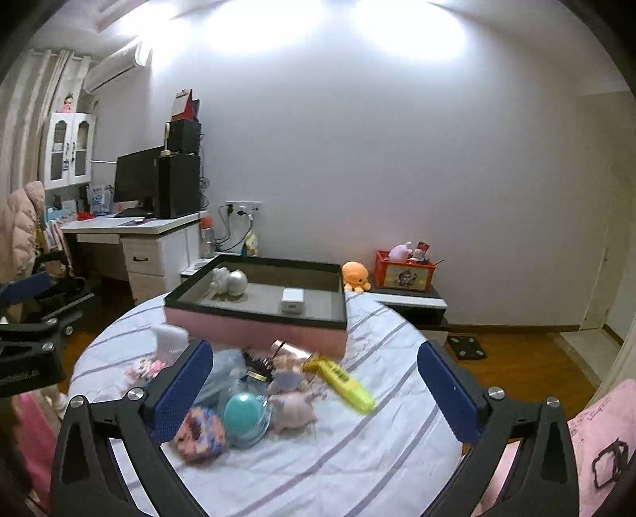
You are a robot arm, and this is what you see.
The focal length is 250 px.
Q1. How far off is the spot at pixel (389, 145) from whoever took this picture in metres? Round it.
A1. 1.2

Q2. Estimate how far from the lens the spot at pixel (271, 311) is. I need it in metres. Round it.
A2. 0.4

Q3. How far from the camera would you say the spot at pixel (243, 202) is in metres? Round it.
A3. 1.4

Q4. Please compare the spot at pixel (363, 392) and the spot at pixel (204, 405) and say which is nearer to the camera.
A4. spot at pixel (204, 405)

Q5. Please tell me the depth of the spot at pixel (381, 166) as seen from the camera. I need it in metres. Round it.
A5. 1.3

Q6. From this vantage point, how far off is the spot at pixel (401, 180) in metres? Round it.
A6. 1.3

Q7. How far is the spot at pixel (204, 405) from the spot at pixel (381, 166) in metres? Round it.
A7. 1.4

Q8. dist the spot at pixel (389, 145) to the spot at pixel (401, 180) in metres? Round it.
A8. 0.2

